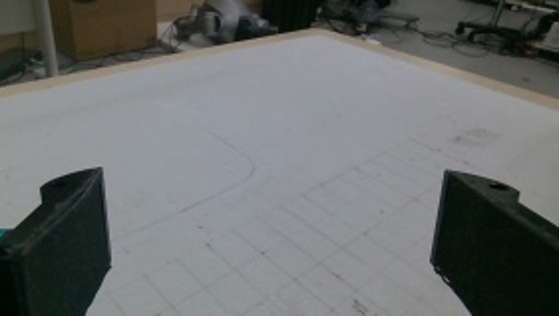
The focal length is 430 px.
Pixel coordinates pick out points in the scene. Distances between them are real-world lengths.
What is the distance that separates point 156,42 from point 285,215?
250.9 centimetres

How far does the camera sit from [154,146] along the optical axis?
12.52 inches

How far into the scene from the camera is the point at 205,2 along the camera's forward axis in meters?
2.633

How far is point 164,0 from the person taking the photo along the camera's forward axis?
2825mm

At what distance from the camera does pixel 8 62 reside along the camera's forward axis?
1984mm

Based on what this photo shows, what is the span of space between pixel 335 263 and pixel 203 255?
0.071m

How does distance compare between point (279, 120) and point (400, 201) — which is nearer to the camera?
point (400, 201)

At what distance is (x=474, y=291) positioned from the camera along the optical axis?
8.9 cm

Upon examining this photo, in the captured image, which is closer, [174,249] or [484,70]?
[174,249]

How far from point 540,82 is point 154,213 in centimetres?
295.6

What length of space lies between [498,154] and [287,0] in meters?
1.239

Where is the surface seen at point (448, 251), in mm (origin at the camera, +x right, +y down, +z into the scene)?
(37, 21, 99)

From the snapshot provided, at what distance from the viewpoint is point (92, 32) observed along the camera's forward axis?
2.224 metres

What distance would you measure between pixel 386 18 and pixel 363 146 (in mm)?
3390

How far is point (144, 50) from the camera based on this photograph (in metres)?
2.475

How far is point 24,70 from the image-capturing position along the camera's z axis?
200.0 cm

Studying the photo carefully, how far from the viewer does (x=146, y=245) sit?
22.7 cm

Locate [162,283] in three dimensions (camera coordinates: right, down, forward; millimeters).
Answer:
(-58, 62, 206)

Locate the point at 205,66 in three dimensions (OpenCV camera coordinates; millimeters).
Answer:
(-83, -102, 481)

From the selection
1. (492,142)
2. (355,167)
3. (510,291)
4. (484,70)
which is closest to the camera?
(510,291)

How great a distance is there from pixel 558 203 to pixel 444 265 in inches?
10.41

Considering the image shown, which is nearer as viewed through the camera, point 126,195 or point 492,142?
point 126,195

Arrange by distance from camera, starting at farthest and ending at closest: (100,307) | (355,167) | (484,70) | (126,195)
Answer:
(484,70), (355,167), (126,195), (100,307)
